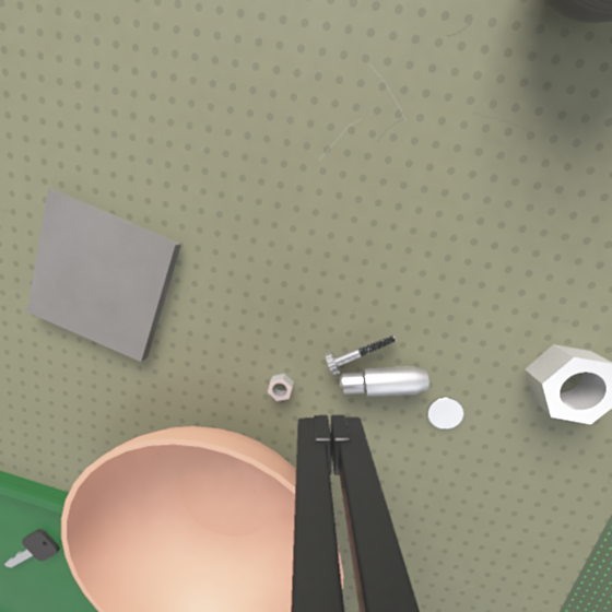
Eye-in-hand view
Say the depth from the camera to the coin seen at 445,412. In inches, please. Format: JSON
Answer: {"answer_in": 7.4}
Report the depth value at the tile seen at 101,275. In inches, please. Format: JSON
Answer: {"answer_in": 7.3}
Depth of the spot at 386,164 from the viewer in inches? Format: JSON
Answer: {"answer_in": 6.3}
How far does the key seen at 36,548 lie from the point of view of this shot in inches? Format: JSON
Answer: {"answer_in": 9.8}
